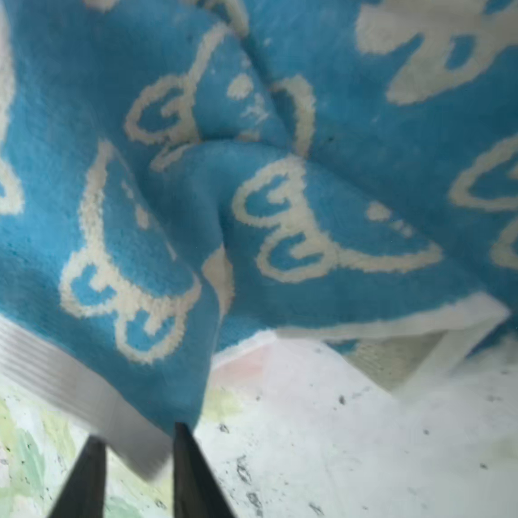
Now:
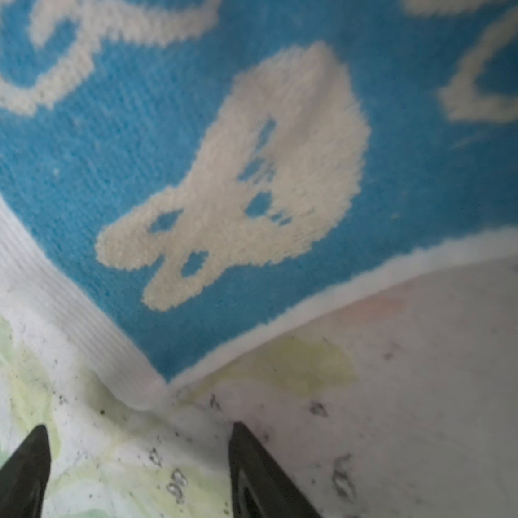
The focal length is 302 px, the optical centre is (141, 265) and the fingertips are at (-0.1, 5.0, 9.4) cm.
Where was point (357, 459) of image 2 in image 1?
[249, 458]
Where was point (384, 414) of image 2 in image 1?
[260, 432]
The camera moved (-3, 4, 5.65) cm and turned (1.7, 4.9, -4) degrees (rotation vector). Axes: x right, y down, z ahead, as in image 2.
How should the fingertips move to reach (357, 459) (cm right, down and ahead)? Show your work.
Same point in image 1: (249, 458)
Lens distortion: small
Without the rotation = (249, 458) rotated by (-1.7, -4.9, 4) degrees = (209, 472)
Disparity in x = 209 - 357 = -148 px
Pixels from centre = 209 - 141 = 68 px
Depth = (focal length * move right - pixels from centre * move ahead) / disparity = (302 * (-3) - 68 * 5.65) / (-148) = (-906 - 384.2) / (-148) = -1290.2 / (-148) = 8.7 cm
Right of the camera ≈ 6.3 cm
Down from the camera ≈ 5.2 cm
Offset = (right, down, depth) - fingertips = (6.3, 5.2, 8.7) - (-0.1, 5.0, 9.4) = (6.4, 0.2, -0.7) cm
Would closing now pinch that exact spot? no
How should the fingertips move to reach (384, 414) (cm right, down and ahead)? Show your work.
Same point in image 1: (260, 432)
Lens distortion: small
Without the rotation = (260, 432) rotated by (-1.7, -4.9, 4) degrees = (221, 446)
Disparity in x = 221 - 384 = -163 px
Pixels from centre = 221 - 141 = 80 px
Depth = (focal length * move right - pixels from centre * move ahead) / disparity = (302 * (-3) - 80 * 5.65) / (-163) = (-906 - 452) / (-163) = -1358 / (-163) = 8.3 cm
Right of the camera ≈ 6.8 cm
Down from the camera ≈ 3.8 cm
Offset = (right, down, depth) - fingertips = (6.8, 3.8, 8.3) - (-0.1, 5.0, 9.4) = (6.9, -1.2, -1.1) cm
Would closing now pinch that exact spot? no
